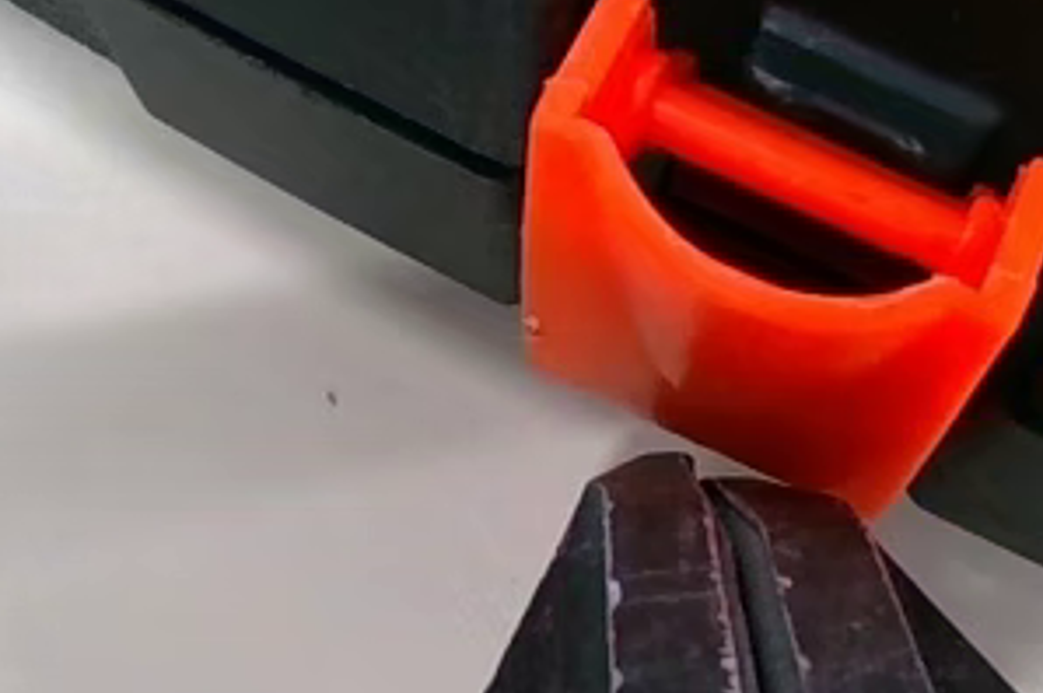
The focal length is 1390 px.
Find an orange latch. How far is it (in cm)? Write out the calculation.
Position in the image: (782, 306)
Endpoints: (525, 155), (999, 355)
Apparent size = sqrt((999 - 525)^2 + (355 - 155)^2) = 514 px
Actual size: about 2.5 cm
Depth = focal length * actual size / apparent size = 1390 * 2.5 / 514 = 6.8 cm
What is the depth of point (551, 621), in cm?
7.6
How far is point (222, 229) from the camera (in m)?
0.125
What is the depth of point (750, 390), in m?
0.076
